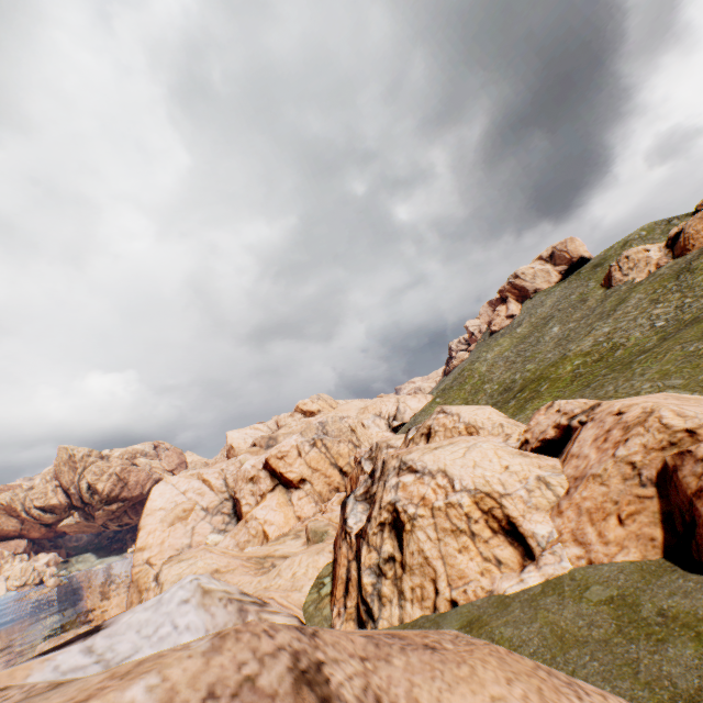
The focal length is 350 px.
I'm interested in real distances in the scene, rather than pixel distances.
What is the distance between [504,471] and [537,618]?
6037 millimetres

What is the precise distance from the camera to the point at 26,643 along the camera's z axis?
52969 millimetres

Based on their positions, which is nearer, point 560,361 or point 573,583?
point 573,583

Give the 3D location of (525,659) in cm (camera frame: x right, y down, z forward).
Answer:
(316, 559, 638)

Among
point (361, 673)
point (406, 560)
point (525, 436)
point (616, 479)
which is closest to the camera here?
point (361, 673)

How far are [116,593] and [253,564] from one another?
64697mm

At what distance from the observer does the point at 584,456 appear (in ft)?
46.6

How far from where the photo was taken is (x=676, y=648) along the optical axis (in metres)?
6.95

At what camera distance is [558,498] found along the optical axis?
13391mm

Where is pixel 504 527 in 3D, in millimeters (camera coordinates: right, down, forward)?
(6055, 6967, 13891)

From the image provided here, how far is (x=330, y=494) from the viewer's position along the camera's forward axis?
216ft

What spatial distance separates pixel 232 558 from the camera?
30609 mm

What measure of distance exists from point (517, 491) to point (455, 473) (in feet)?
8.57

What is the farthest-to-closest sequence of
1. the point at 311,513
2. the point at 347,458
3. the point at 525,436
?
the point at 347,458
the point at 311,513
the point at 525,436

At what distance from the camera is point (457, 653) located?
6.04m

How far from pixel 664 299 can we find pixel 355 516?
168ft

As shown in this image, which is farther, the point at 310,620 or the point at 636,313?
the point at 636,313

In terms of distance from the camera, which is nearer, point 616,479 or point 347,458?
point 616,479

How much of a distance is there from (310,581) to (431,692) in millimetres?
18522

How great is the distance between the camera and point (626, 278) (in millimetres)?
69250

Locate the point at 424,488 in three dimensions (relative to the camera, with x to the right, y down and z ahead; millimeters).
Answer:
(3409, 6383, 16406)

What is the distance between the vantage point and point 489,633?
33.9 ft

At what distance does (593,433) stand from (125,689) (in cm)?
1724
